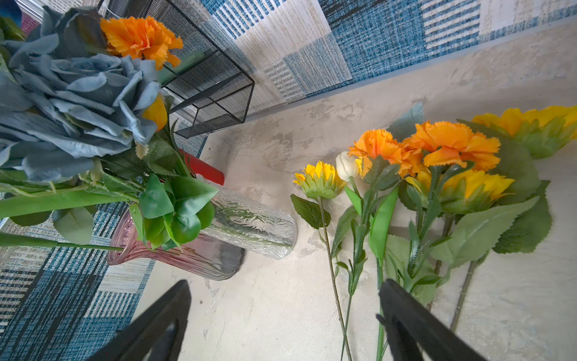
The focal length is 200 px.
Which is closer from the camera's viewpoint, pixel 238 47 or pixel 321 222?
pixel 321 222

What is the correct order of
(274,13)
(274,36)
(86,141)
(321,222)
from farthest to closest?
(274,36) > (274,13) > (321,222) > (86,141)

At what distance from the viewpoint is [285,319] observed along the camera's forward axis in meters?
0.332

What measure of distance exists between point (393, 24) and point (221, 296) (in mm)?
591

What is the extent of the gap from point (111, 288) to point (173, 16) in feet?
2.517

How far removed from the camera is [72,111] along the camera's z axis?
144mm

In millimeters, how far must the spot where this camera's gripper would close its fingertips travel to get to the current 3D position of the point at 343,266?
164

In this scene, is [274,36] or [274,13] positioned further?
[274,36]

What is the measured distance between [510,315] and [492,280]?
0.029 m

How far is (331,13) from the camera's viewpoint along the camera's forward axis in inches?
14.40

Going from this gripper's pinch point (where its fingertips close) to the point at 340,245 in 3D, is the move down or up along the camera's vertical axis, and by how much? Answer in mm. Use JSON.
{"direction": "down", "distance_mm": 46}

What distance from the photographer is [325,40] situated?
411 mm

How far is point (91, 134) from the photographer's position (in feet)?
0.516

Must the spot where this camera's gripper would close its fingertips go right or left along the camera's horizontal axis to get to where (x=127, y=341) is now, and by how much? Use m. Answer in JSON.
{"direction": "left", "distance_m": 0.049}

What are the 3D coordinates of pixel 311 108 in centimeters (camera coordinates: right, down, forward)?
(6.5, -16.2, 50.0)

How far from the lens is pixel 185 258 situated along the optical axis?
36.5 cm

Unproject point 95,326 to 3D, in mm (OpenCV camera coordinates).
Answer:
(-589, 427, 627)

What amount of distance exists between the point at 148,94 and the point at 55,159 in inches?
3.09

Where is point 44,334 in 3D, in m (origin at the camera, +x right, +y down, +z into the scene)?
(-0.656, 0.395, 0.550)

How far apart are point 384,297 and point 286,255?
29.6 cm

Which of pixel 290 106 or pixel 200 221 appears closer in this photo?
pixel 200 221

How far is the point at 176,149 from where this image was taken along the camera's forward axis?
232 mm

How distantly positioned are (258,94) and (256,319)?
528 millimetres

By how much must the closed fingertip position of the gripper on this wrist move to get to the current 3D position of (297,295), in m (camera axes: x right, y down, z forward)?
(0.020, 0.130, 0.239)

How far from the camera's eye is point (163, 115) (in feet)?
0.661

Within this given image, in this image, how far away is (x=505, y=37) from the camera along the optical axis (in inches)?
11.96

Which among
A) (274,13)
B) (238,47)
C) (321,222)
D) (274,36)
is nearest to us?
(321,222)
